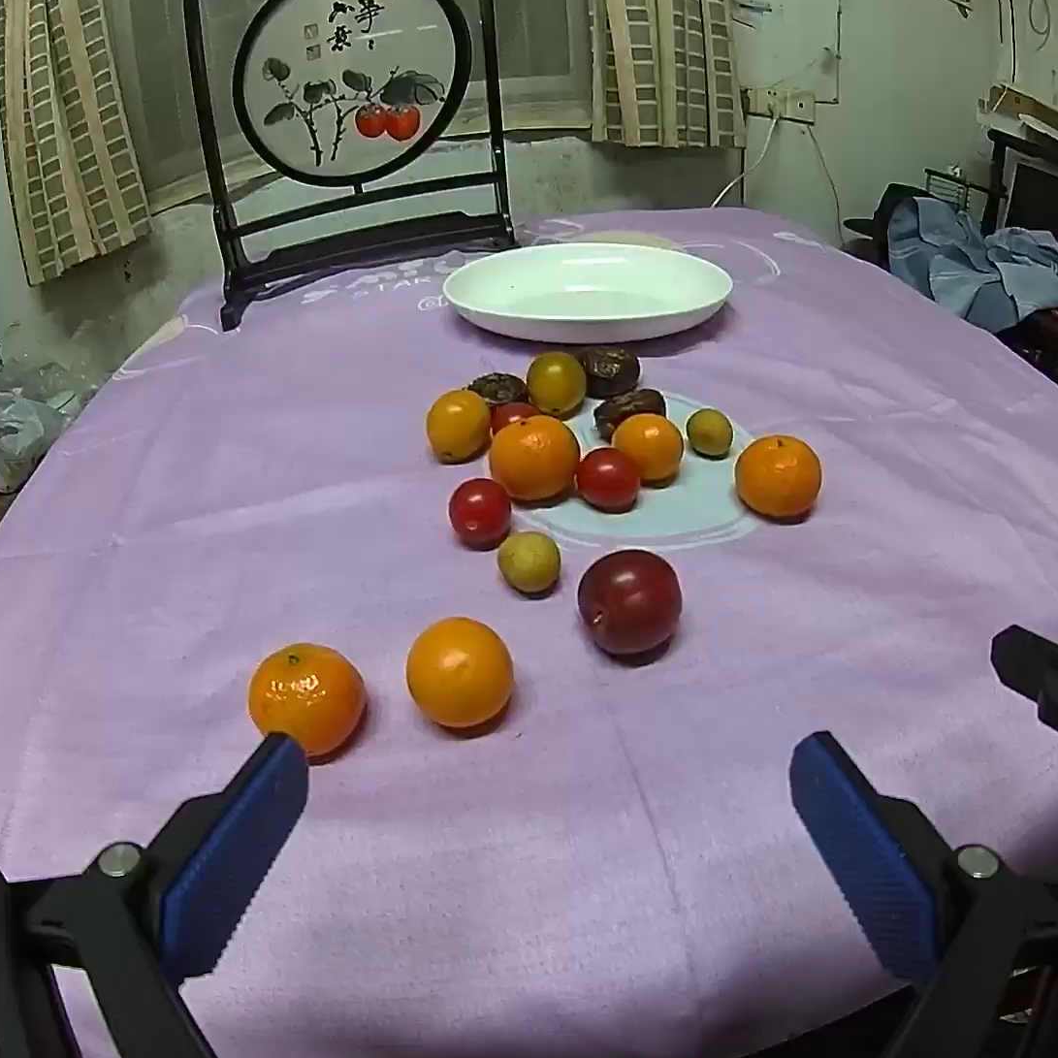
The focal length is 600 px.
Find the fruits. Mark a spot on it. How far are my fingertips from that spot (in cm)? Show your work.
Where the fingertips would meet: at (545, 720), depth ≈ 13.1 cm
Fruits: at (547, 455), depth ≈ 27.3 cm
Ahead = object depth - fingertip depth = 27.3 - 13.1 = 14.2 cm
Right of the fingertips ≈ 0.0 cm
Down from the fingertips ≈ -8.6 cm
Straight-line distance = √(ahead² + right² + down²) = √(14.2² + 0.0² + (-8.6)²) = 16.6 cm
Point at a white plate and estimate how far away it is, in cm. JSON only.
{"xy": [589, 292], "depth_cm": 51.5}
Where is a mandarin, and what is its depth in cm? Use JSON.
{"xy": [307, 699], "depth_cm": 18.1}
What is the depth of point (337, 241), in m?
0.603
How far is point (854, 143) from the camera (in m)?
1.071
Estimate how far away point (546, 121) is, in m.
1.006
